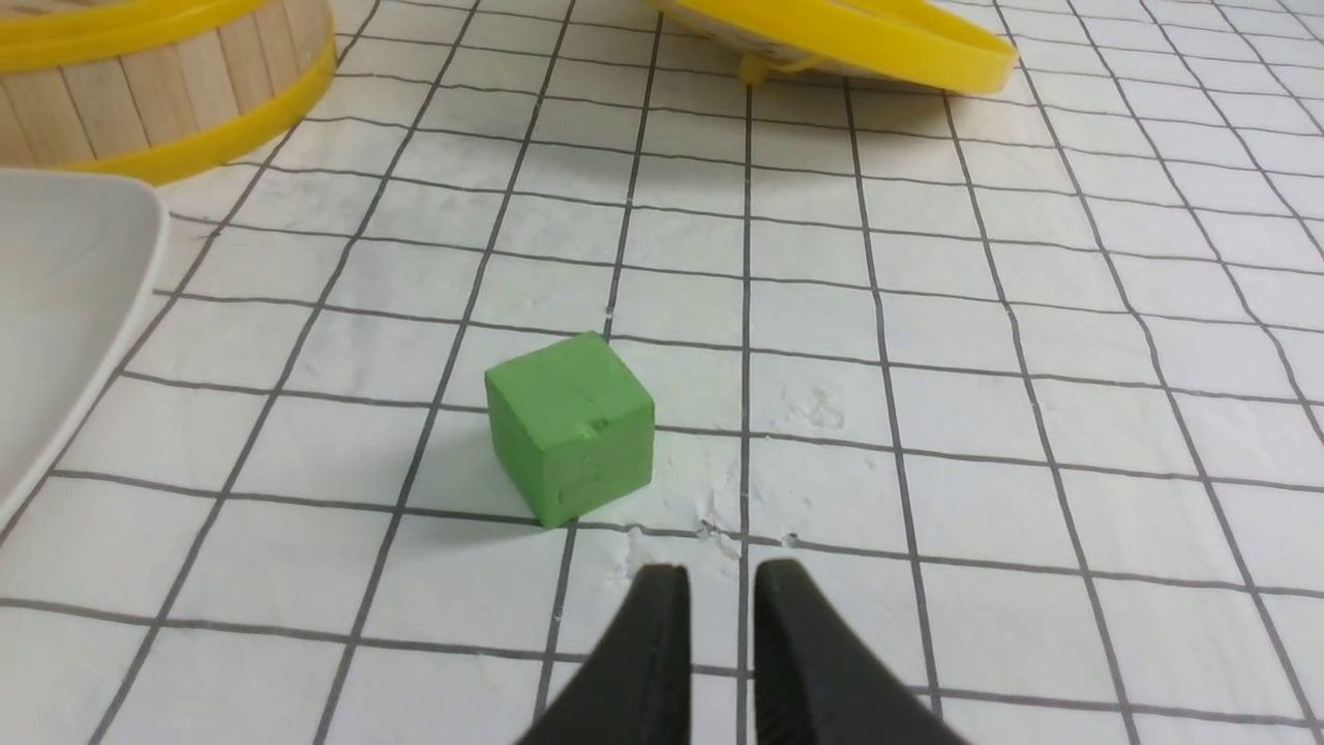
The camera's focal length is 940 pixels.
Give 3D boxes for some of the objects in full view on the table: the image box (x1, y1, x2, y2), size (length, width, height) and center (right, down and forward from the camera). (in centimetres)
1. green cube: [485, 332, 655, 528]; [3.6, 3.4, 3.6]; [-2.6, 1.8, 25.8] cm

